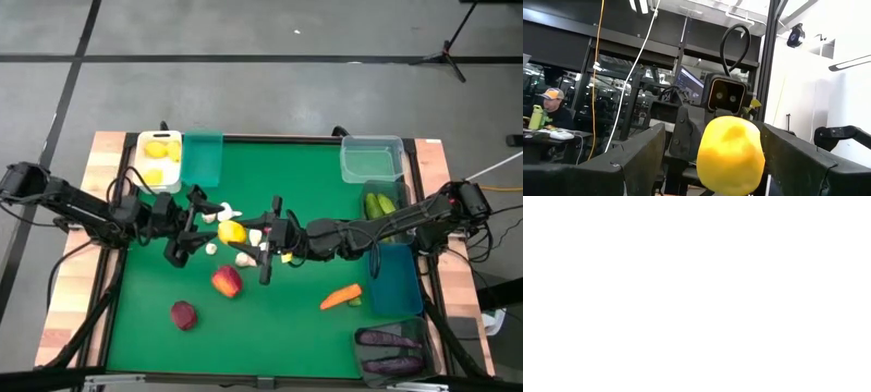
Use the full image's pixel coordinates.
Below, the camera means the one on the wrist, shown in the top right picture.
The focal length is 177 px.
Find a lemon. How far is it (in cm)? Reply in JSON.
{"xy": [731, 155], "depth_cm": 10.4}
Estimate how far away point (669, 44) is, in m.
3.286
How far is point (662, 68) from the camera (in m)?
3.471
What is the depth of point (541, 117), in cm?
194.7
